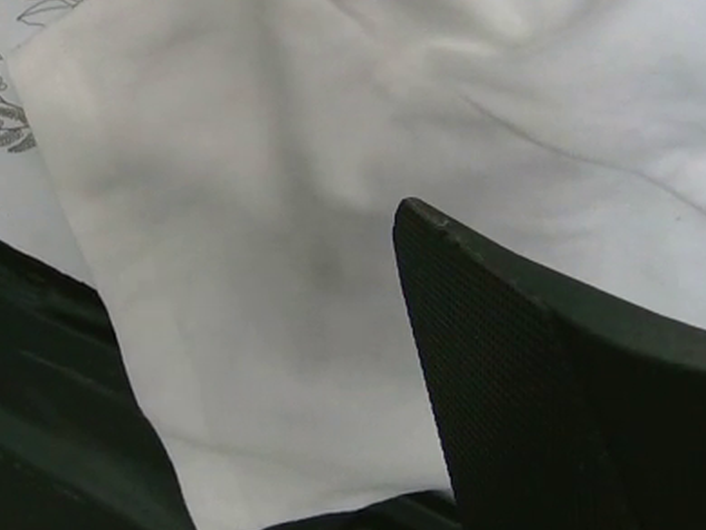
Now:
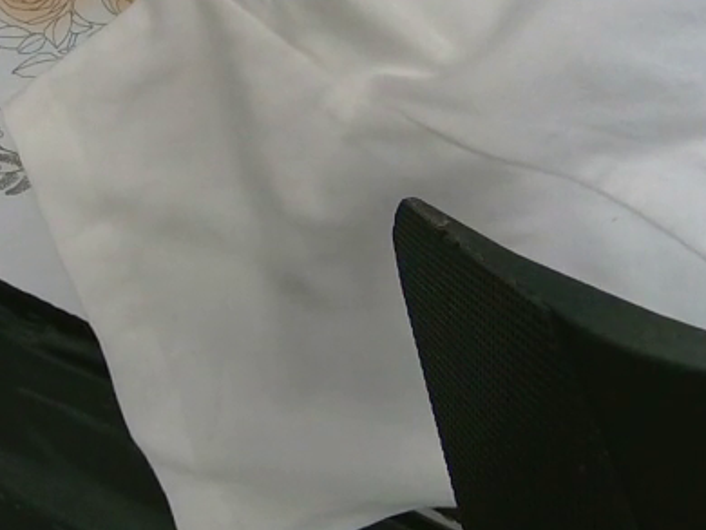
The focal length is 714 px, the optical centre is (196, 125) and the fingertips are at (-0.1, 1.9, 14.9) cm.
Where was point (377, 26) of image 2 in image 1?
out of view
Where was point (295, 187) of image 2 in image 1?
[335, 166]
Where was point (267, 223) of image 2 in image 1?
[298, 201]
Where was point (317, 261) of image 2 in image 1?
[352, 243]
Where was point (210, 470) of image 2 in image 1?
[219, 443]
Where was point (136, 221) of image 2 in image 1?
[153, 192]
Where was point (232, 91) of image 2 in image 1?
[270, 57]
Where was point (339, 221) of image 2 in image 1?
[380, 205]
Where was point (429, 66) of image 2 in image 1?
[496, 43]
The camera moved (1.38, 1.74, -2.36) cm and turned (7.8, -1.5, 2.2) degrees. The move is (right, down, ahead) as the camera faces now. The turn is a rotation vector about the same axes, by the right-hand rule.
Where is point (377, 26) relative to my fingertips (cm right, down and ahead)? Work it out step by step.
Match in image 1: out of view, so can't triangulate
Estimated depth ≈ 20.5 cm
Right of the camera = (x - centre x) * depth / focal length = (377 - 196) * 20.5 / 714 = 5.2 cm
Down from the camera = (y - centre y) * depth / focal length = (26 - 125) * 20.5 / 714 = -2.8 cm
Offset = (right, down, depth) - fingertips = (5.2, -2.8, 20.5) - (-0.1, 1.9, 14.9) = (5.3, -4.7, 5.6) cm
Between the fingers? no
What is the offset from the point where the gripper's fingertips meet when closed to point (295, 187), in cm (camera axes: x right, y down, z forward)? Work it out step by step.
Match in image 1: (335, 166)
Lens distortion: small
Without the rotation = (335, 166) rotated by (-7.8, 1.5, -2.2) degrees = (360, 259)
Disparity in y = 259 - 187 = 72 px
Pixels from centre = 259 - 125 = 134 px
Depth = (focal length * move down - pixels from centre * move ahead) / disparity = (714 * 1.74 - 134 * (-2.36)) / 72 = (1242.36 - (-316.24)) / 72 = 1558.6 / 72 = 21.6 cm
Right of the camera = (x - centre x) * depth / focal length = (295 - 196) * 21.6 / 714 = 3.0 cm
Down from the camera = (y - centre y) * depth / focal length = (187 - 125) * 21.6 / 714 = 1.9 cm
Offset = (right, down, depth) - fingertips = (3.0, 1.9, 21.6) - (-0.1, 1.9, 14.9) = (3.1, 0.0, 6.7) cm
Between the fingers? no
